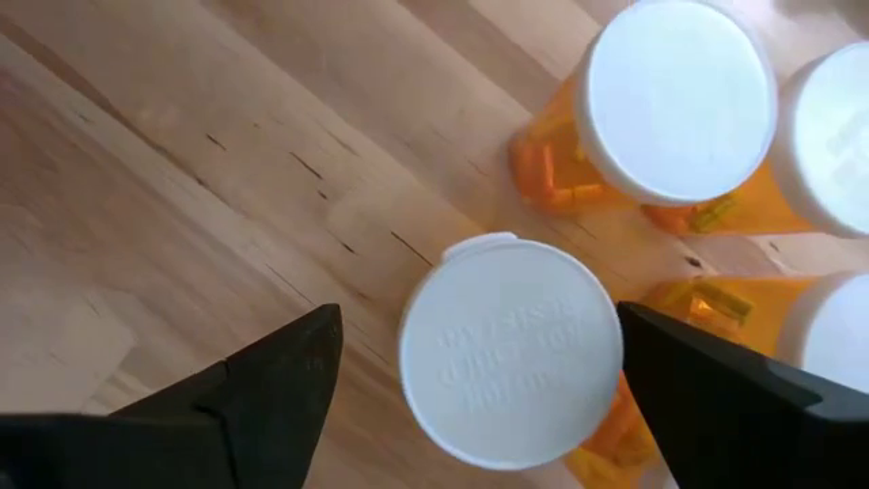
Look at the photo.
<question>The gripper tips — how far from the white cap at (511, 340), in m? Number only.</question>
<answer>0.021</answer>
